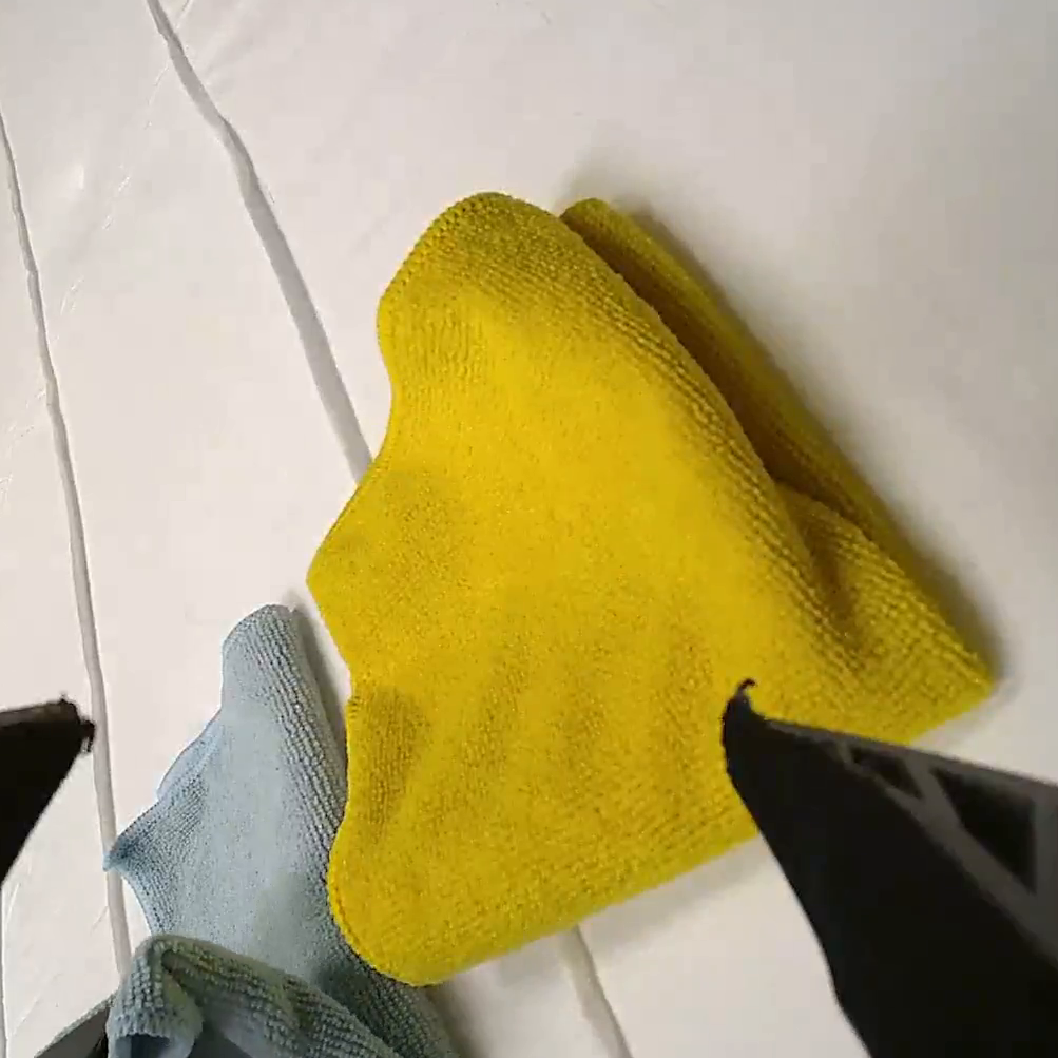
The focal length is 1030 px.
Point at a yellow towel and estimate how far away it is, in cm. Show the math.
Position in the image: (597, 529)
Edge pixels: (378, 317), (702, 862)
Size in pixels = sqrt((702 - 378)**2 + (862 - 317)**2) = 634 px
Physical size ~ 13.1 cm
Distance from the camera = focal length * physical size / size in pixels = 1030 * 13.1 / 634 = 21.3 cm
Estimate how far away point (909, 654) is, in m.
0.15
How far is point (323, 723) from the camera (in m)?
0.31
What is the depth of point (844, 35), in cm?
19.5
